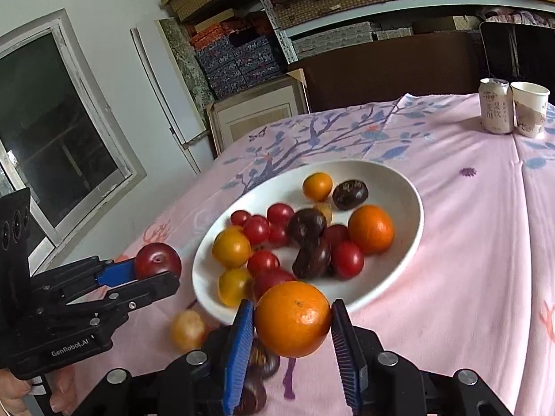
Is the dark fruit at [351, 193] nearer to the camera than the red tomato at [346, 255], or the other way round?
The red tomato.

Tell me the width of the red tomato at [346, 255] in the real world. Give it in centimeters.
About 2.7 centimeters.

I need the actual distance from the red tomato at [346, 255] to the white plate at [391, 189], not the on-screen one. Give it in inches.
About 4.4 inches.

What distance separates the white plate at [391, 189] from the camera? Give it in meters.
About 0.289 meters.

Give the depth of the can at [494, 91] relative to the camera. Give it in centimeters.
About 30.2 centimeters.

